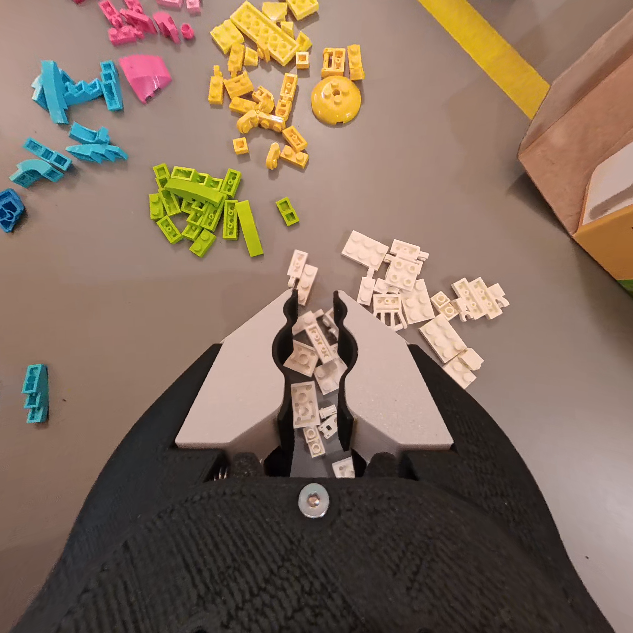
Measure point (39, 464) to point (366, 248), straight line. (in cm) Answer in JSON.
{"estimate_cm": 23}
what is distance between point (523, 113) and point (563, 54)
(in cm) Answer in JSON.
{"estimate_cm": 5}
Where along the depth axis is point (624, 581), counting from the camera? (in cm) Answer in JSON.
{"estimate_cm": 14}
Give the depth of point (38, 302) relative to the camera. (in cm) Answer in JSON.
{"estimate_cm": 16}
